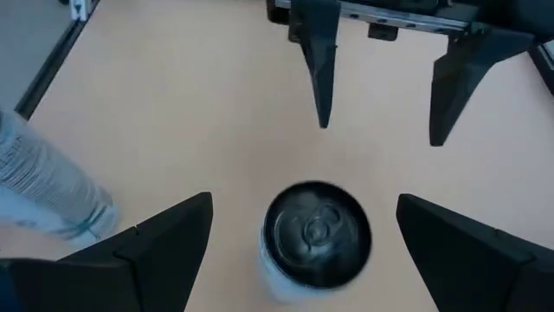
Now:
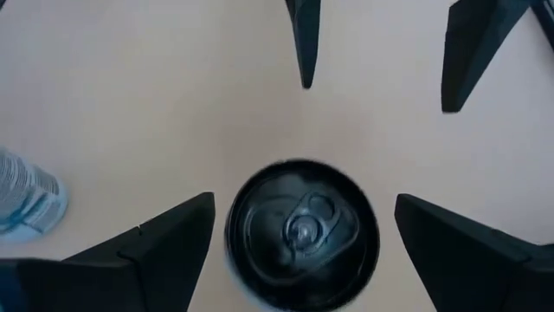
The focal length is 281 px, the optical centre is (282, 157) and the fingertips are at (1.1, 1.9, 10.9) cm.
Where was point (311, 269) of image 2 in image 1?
[322, 257]
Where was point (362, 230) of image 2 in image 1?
[359, 232]
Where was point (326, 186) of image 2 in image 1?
[334, 201]
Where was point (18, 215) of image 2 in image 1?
[86, 222]
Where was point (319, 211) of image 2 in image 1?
[328, 218]
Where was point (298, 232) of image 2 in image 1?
[313, 232]
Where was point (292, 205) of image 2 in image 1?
[308, 214]
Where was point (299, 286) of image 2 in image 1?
[313, 269]
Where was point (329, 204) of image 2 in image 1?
[335, 213]
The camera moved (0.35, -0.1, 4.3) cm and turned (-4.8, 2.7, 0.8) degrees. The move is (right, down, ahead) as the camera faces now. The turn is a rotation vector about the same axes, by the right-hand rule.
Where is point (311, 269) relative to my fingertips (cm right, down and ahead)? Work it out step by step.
Same point in image 1: (322, 257)
Lens distortion: small
Corrected for the turn = (322, 257) rotated by (4.8, -2.7, -0.8) degrees = (309, 230)
Parallax in y = 230 - 269 = -39 px
Pixels from centre = 230 - 157 = 73 px
Depth = (focal length * move down - pixels from centre * move ahead) / parallax = (281 * (-0.1) - 73 * 4.3) / (-39) = (-28.1 - 313.9) / (-39) = -342 / (-39) = 8.8 cm
Right of the camera = (x - centre x) * depth / focal length = (311 - 282) * 8.8 / 281 = 0.9 cm
Down from the camera = (y - centre y) * depth / focal length = (269 - 157) * 8.8 / 281 = 3.5 cm
From the fingertips = (right, down, depth) - fingertips = (0.9, 3.5, 8.8) - (1.1, 1.9, 10.9) = (-0.2, 1.6, -2.1) cm
Is that point where the fingertips would close? maybe
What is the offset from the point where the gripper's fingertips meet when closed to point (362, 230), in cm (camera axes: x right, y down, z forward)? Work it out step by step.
Same point in image 1: (359, 232)
Lens distortion: small
Corrected for the turn = (359, 232) rotated by (4.8, -2.7, -0.8) degrees = (345, 206)
Parallax in y = 206 - 230 = -24 px
Pixels from centre = 206 - 157 = 49 px
Depth = (focal length * move down - pixels from centre * move ahead) / parallax = (281 * (-0.1) - 49 * 4.3) / (-24) = (-28.1 - 210.7) / (-24) = -238.8 / (-24) = 10.0 cm
Right of the camera = (x - centre x) * depth / focal length = (362 - 282) * 10.0 / 281 = 2.8 cm
Down from the camera = (y - centre y) * depth / focal length = (230 - 157) * 10.0 / 281 = 2.6 cm
From the fingertips = (right, down, depth) - fingertips = (2.8, 2.6, 10.0) - (1.1, 1.9, 10.9) = (1.7, 0.7, -0.9) cm
Is that point where the fingertips would close? yes
